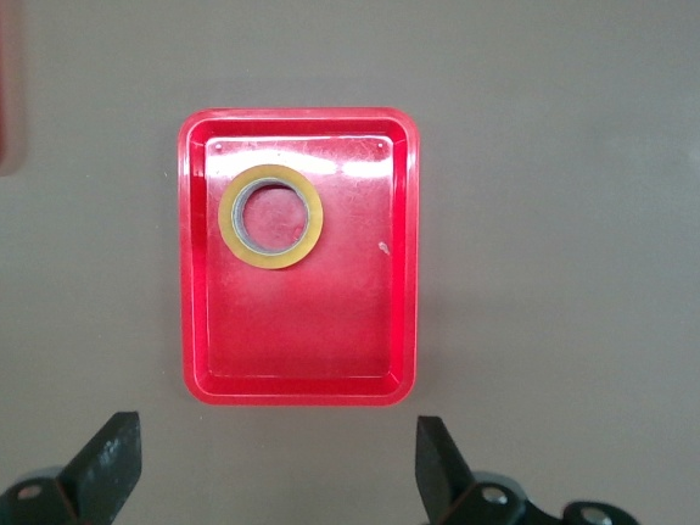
(1) Quick check: width of the tape?
Solution: 0.111 m.
(2) The tray — depth?
Solution: 0.559 m.
(3) Hey, how wide's the tray?
Solution: 0.265 m.
(4) What's the distance from my viewpoint to the tape?
Solution: 0.502 m.
